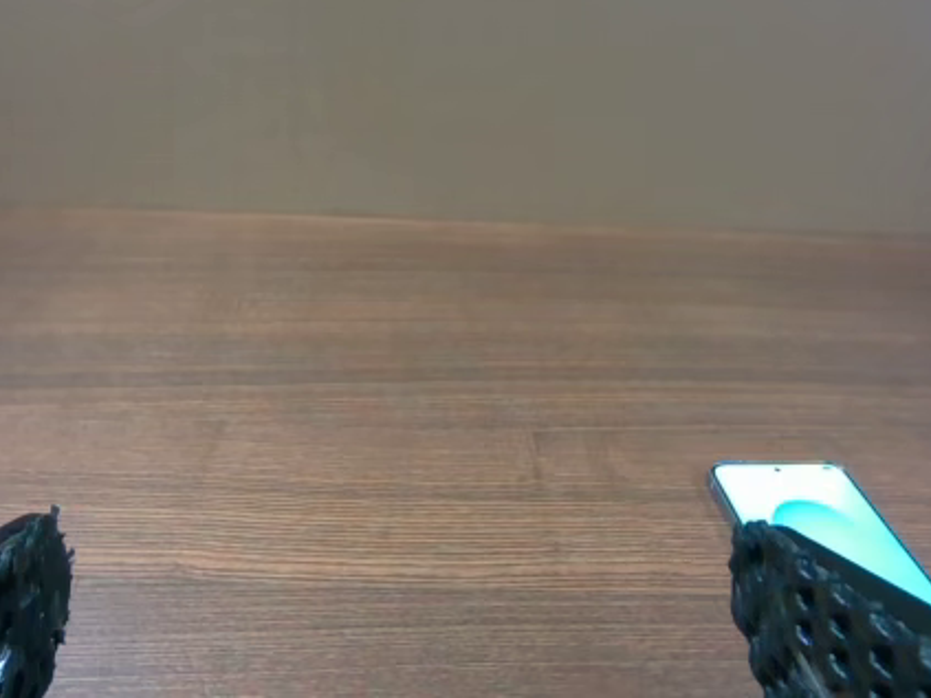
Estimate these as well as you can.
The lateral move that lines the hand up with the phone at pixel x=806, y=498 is 0.19 metres to the right.
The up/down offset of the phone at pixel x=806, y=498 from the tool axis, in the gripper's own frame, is 0.16 metres down.
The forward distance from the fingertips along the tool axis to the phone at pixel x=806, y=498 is 0.19 metres.
